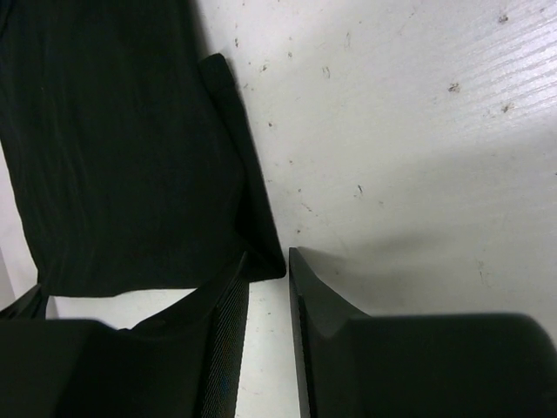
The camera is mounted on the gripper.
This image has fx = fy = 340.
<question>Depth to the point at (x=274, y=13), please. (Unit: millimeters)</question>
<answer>133 millimeters</answer>
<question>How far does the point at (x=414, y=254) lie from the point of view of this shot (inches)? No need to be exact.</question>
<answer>5 inches</answer>
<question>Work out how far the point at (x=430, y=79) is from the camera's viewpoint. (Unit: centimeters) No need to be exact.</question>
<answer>10 centimeters</answer>
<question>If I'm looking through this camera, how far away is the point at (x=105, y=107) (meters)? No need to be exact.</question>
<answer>0.23 meters</answer>
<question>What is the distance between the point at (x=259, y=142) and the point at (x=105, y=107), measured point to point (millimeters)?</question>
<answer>144 millimeters</answer>
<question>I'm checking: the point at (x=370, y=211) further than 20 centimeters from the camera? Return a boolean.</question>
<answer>False</answer>
